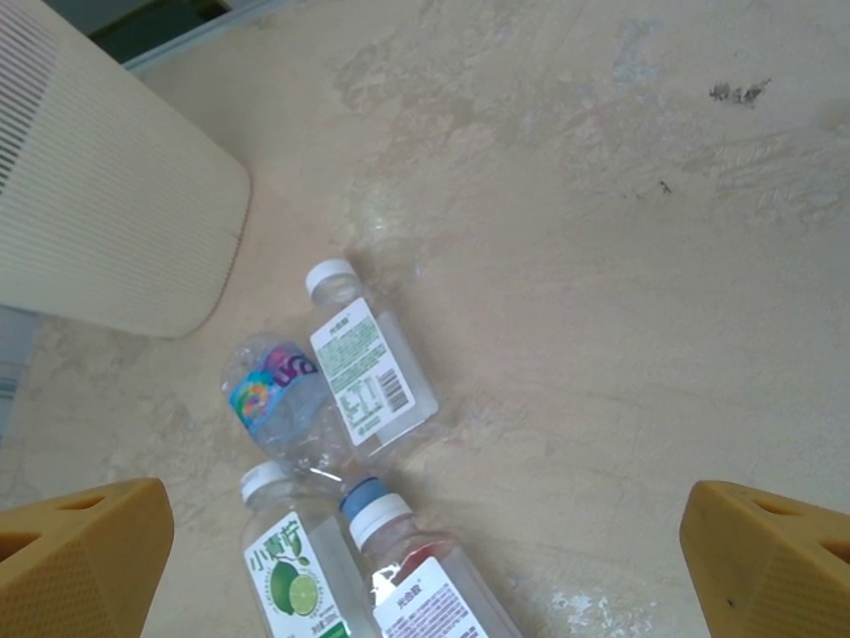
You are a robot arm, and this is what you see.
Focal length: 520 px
Prompt: Sorting by position in the frame with the lowest in the image listed first, which of the red-liquid bottle at (x=423, y=588) or the white-label bottle at (x=368, y=368) comes first?
A: the white-label bottle
B: the red-liquid bottle
Response: B

Prompt: With scissors working down from the picture's top, which of the red-liquid bottle at (x=423, y=588) or the white-label bottle at (x=368, y=368) do they reach first?
A: the red-liquid bottle
B: the white-label bottle
Response: B

Prompt: If the arms must not cross, with one working from the image's left and the other from its right, which object goes to the left arm, the red-liquid bottle at (x=423, y=588) or the lime-label bottle at (x=290, y=576)?
A: the lime-label bottle
B: the red-liquid bottle
Response: A

Prompt: To keep the red-liquid bottle at (x=423, y=588) from colliding with the lime-label bottle at (x=290, y=576), which sideways direction in the image should it not be moved, left or right?
A: left
B: right
Response: A

